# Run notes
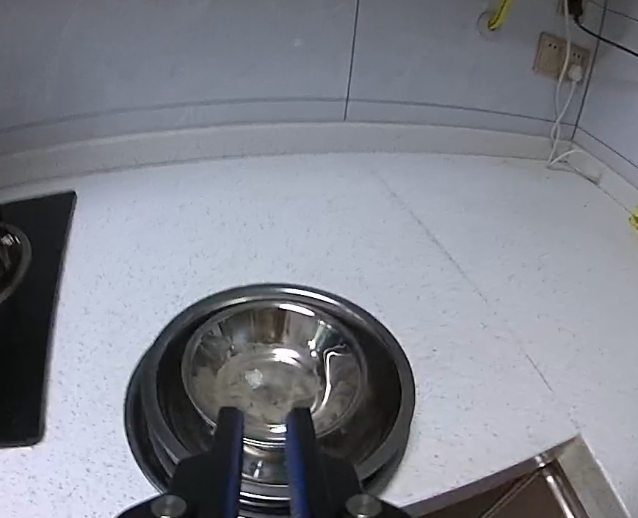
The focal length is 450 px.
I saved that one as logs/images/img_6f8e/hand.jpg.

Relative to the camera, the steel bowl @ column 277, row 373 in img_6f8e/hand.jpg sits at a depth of 32.9 cm.
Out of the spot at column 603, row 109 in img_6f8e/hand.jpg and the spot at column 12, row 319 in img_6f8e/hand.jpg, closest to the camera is the spot at column 12, row 319 in img_6f8e/hand.jpg.
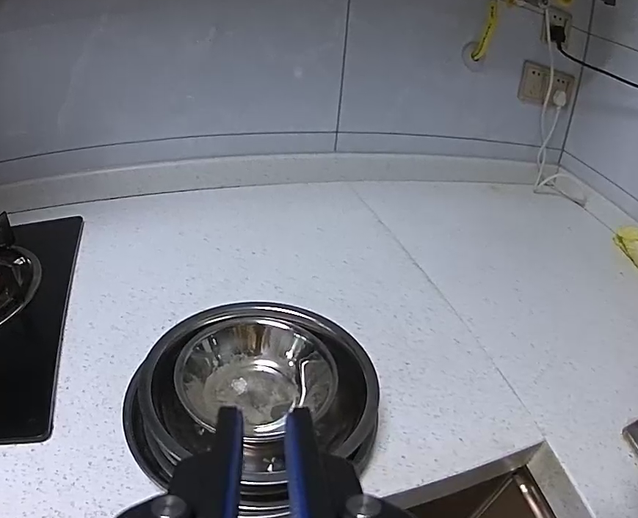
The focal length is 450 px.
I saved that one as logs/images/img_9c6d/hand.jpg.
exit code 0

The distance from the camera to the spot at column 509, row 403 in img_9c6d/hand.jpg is 39.0 cm.
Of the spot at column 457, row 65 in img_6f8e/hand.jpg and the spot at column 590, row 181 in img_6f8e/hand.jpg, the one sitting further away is the spot at column 590, row 181 in img_6f8e/hand.jpg.
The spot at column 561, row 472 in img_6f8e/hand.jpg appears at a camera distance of 33.6 cm.
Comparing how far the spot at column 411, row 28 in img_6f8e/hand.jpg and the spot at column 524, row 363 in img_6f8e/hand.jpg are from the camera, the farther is the spot at column 411, row 28 in img_6f8e/hand.jpg.
